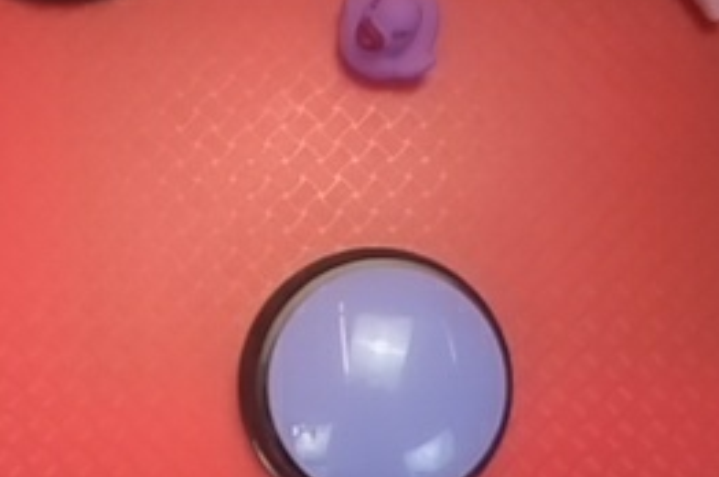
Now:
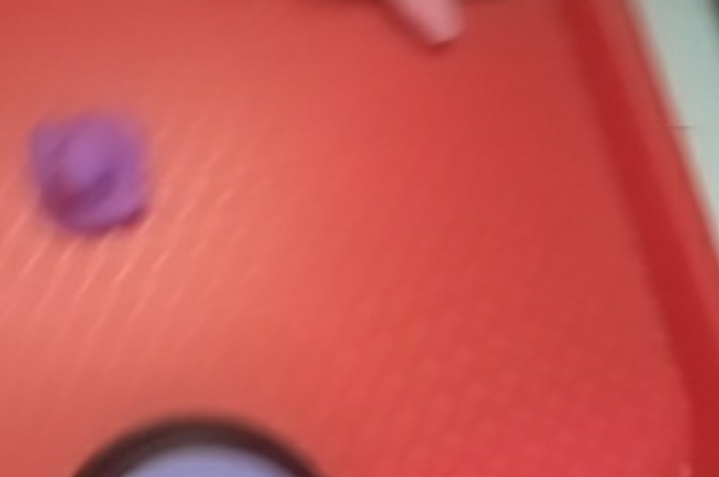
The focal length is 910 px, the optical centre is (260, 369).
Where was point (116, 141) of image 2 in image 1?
[417, 14]
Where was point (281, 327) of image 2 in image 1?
[504, 212]
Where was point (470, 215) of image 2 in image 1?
[695, 172]
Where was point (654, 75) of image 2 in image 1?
out of view
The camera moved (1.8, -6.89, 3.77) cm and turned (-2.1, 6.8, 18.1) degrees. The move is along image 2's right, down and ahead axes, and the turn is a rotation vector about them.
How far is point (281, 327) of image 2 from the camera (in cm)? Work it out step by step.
Match in image 1: (504, 212)
Lens distortion: small
With the camera's turn undone = (504, 212) rotated by (2.1, -6.8, -18.1) degrees = (330, 131)
Disparity in y = 131 - 327 = -196 px
Pixels from centre = 131 - 369 = -238 px
Depth = (focal length × move down - pixels from centre × move ahead) / disparity = (910 × (-6.89) - (-238) × 3.77) / (-196) = (-6269.9 - (-897.26)) / (-196) = -5372.64 / (-196) = 27.4 cm
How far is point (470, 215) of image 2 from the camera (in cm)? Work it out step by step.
Match in image 1: (695, 172)
Lens distortion: too large to triangulate
Depth by eye ≈ 28.3 cm
